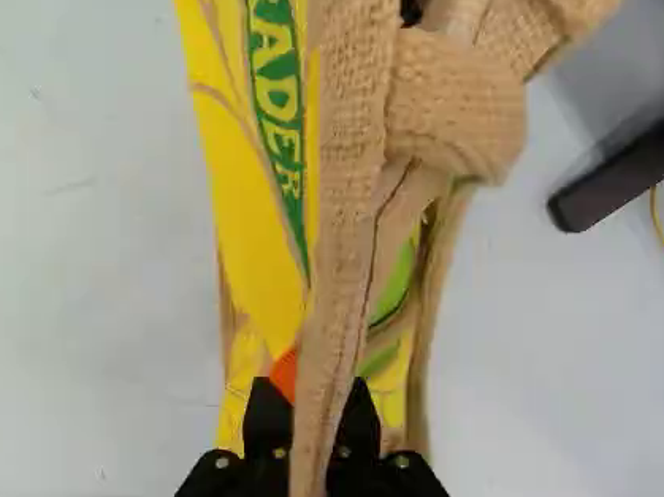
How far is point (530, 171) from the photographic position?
0.622m

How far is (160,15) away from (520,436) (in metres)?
0.873

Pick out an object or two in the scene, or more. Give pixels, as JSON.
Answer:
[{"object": "tan strap", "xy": [346, 211]}]

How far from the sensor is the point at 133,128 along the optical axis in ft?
1.845

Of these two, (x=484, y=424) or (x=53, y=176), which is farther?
(x=484, y=424)

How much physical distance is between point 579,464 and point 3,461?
1.023 m

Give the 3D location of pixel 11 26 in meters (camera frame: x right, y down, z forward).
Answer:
(-0.446, -0.309, 0.540)

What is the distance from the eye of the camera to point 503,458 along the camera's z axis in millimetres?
649

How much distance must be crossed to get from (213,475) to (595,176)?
670 millimetres

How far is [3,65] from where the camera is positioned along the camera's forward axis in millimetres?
541

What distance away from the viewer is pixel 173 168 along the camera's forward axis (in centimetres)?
57.1

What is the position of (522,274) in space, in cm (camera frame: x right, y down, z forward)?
(30.6, 4.5, 63.1)

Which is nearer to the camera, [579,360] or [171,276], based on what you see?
[171,276]

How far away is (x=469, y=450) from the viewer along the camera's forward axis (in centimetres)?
64.2

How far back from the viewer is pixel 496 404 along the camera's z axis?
64.1 cm

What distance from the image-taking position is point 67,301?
22.29 inches

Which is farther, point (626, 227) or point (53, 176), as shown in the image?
point (626, 227)

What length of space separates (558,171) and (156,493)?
33.62 inches
